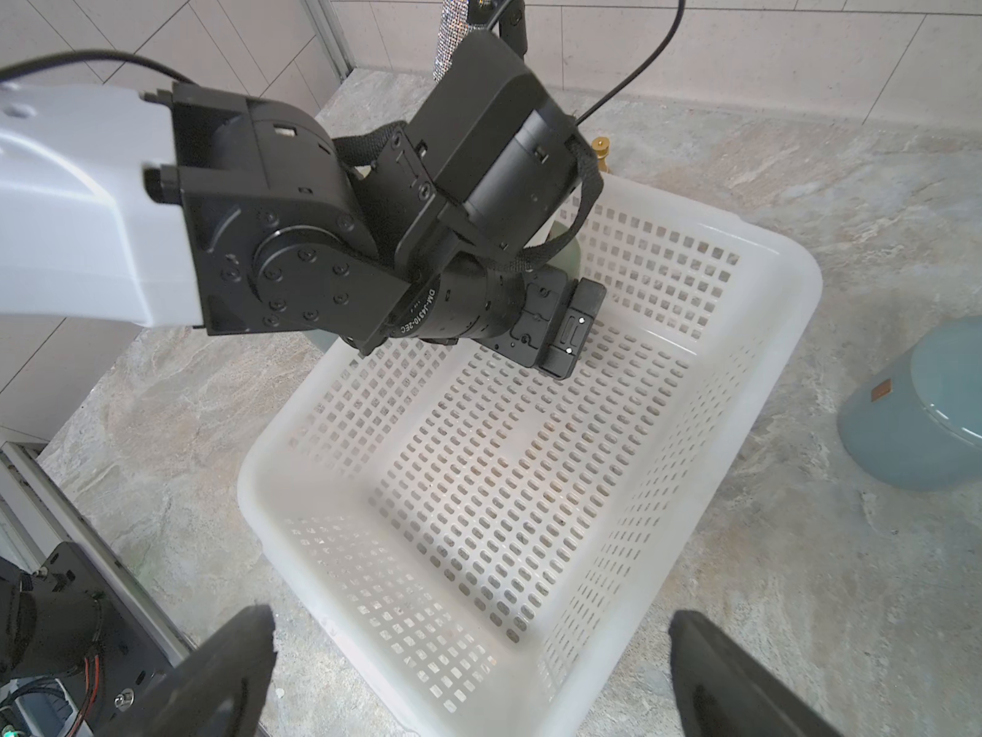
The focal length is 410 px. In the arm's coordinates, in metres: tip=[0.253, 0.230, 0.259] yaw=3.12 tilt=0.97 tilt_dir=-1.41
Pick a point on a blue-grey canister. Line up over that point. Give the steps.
Blue-grey canister: pixel (938, 425)
Going straight down, the gripper lands at: (557, 620)
Gap right in the picture ≈ 0.225 m
Gap up in the picture ≈ 0.091 m
Picture right, in the arm's axes = (cos(yaw), sin(yaw)) = (cos(3.12), sin(3.12)) = (-1.000, 0.022)
Picture up, in the arm's axes = (-sin(yaw), cos(yaw)) = (-0.022, -1.000)
Move = gap right × picture right + gap up × picture up = 0.225 × (-1.000, 0.022) + 0.091 × (-0.022, -1.000) = (-0.227, -0.086) m
New position = tip + move = (0.253, 0.230) + (-0.227, -0.086) = (0.026, 0.144) m
Distance to move = √((-0.227)² + (-0.086)²) = 0.243 m
Already lined up (within 0.02 m)? 0.243 ≥ 0.02, so no
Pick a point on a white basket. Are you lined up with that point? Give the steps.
White basket: pixel (472, 505)
Going straight down, the gripper lands at: (557, 620)
Gap right in the picture ≈ -0.066 m
Gap up in the picture ≈ 0.081 m
Picture right, in the arm's axes = (cos(yaw), sin(yaw)) = (cos(3.12), sin(3.12)) = (-1.000, 0.022)
Picture up, in the arm's axes = (-sin(yaw), cos(yaw)) = (-0.022, -1.000)
Move = gap right × picture right + gap up × picture up = -0.066 × (-1.000, 0.022) + 0.081 × (-0.022, -1.000) = (0.064, -0.082) m
New position = tip + move = (0.253, 0.230) + (0.064, -0.082) = (0.317, 0.148) m
Distance to move = √(0.064² + (-0.082)²) = 0.104 m
Lined up (within 0.02 m)? 0.104 ≥ 0.02, so no
